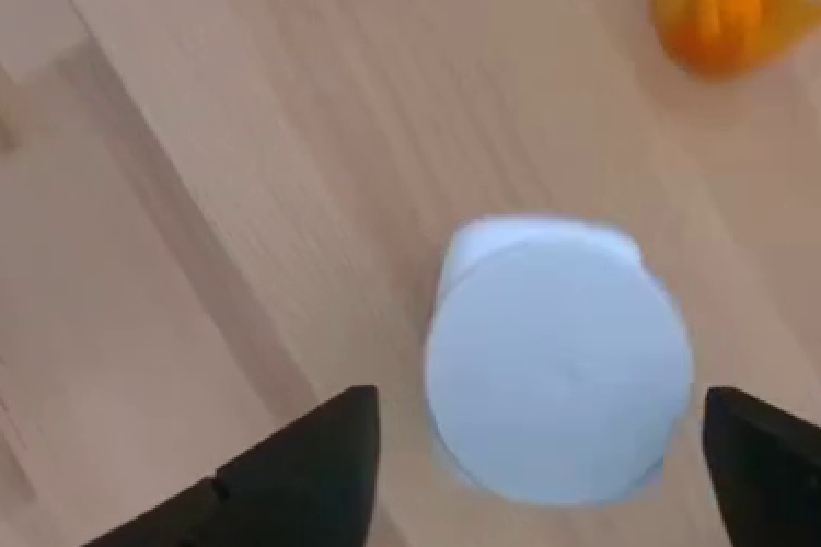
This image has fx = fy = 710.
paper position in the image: not in the image
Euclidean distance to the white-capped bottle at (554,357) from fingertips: 0.6 inches
